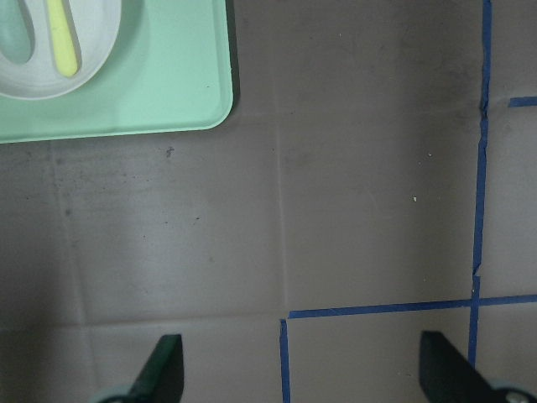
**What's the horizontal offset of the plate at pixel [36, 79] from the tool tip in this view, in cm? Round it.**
26 centimetres left.

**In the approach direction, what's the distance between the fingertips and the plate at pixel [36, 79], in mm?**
269 millimetres.

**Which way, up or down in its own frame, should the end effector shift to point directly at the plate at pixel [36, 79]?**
Up.

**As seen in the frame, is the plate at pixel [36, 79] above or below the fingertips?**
Above.

